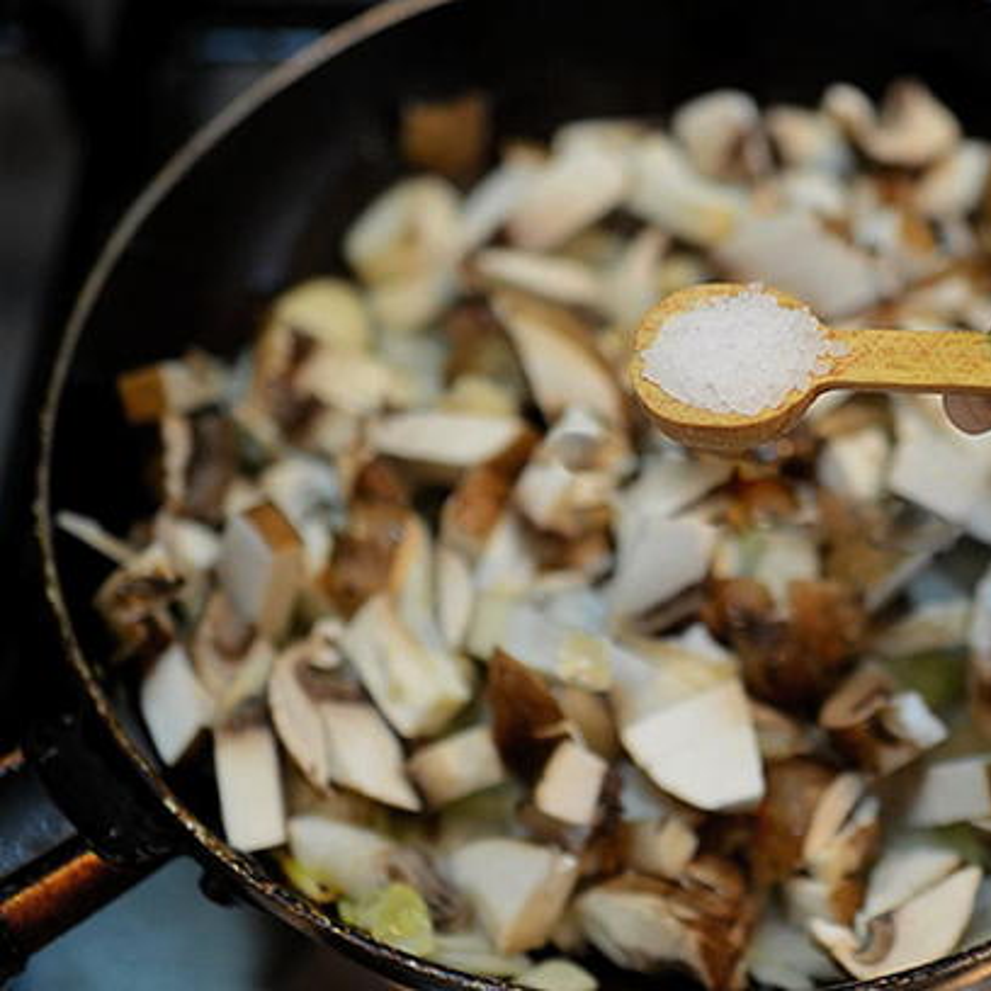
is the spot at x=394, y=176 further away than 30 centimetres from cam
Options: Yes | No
Yes
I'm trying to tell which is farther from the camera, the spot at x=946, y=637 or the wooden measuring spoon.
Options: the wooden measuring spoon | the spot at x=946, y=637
the spot at x=946, y=637
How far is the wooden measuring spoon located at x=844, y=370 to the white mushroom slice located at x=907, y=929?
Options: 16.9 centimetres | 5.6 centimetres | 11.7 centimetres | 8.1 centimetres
8.1 centimetres
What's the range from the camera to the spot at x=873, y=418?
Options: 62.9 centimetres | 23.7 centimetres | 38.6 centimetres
38.6 centimetres
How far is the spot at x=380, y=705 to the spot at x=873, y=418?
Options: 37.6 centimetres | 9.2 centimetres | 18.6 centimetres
9.2 centimetres
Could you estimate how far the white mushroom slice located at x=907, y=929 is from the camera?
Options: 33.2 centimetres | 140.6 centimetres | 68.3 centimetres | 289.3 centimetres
33.2 centimetres
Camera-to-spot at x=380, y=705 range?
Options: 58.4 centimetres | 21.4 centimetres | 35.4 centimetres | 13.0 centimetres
35.4 centimetres
